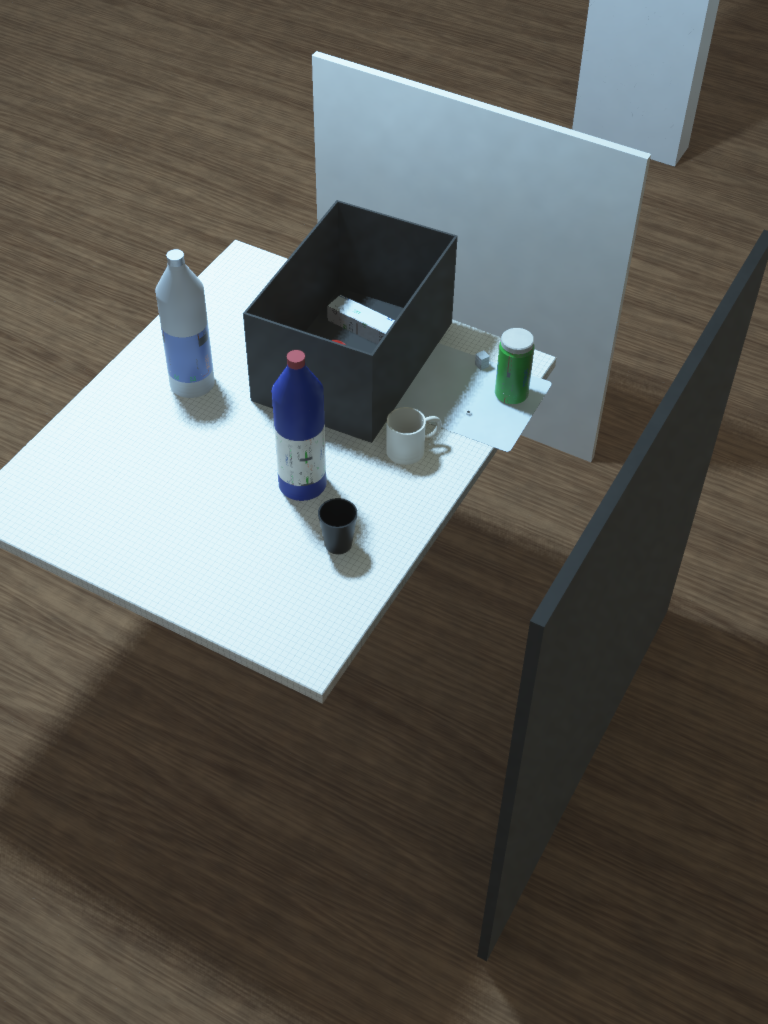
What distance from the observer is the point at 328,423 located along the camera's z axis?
251.8 cm

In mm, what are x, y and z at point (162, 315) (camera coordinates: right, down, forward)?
(-405, -360, 2439)

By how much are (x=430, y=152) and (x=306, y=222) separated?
1.096 m

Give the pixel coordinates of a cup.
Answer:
(338, 524)

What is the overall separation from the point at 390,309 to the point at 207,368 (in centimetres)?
43.1

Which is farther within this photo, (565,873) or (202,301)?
(565,873)

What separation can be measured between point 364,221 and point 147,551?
807 millimetres

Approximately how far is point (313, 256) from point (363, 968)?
136.2 cm

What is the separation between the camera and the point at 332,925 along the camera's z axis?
2.541m

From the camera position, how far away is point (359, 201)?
3139mm

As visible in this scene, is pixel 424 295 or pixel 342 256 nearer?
pixel 424 295

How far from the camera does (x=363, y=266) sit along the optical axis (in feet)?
8.930

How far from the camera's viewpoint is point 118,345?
11.848 ft

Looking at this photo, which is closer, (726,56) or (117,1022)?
(117,1022)

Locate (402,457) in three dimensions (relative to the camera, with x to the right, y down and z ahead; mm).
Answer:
(34, -100, 2453)

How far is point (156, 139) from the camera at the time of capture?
4253 millimetres

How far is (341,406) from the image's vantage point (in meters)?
2.468

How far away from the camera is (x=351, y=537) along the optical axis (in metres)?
2.302
